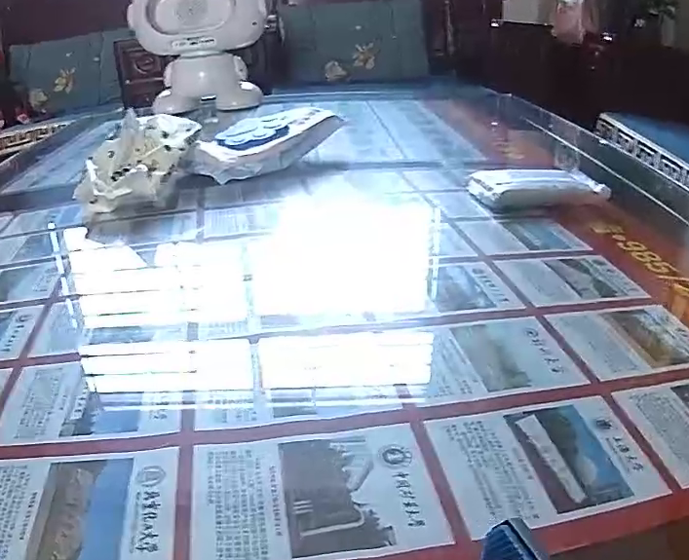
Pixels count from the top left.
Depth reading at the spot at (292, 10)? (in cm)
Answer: Approximately 205.3 cm
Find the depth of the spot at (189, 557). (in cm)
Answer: Approximately 19.6 cm
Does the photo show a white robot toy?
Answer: Yes
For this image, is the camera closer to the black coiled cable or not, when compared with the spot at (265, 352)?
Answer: Black coiled cable not visible
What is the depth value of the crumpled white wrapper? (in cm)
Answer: Approximately 56.4 cm
